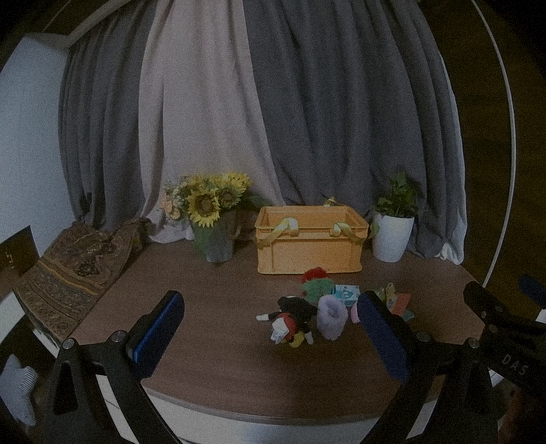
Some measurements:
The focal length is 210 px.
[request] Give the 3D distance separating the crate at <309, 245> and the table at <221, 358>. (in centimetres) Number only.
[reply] 34.2
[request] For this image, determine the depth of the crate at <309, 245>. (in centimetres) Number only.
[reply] 53.1
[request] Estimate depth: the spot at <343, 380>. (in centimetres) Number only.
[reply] 26.7
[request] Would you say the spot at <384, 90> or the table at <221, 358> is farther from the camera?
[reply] spot at <384, 90>
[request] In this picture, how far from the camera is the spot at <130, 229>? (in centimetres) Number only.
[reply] 66.2
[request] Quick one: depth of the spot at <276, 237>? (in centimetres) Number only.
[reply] 51.3
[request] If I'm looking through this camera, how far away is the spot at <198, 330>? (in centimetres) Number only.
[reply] 38.7
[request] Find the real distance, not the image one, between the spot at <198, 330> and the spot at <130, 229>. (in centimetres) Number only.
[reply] 51.1
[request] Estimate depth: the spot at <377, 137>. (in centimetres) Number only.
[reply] 61.2
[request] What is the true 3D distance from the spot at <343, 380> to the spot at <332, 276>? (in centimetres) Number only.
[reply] 30.6
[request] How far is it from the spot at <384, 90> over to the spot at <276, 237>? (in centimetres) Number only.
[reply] 60.2
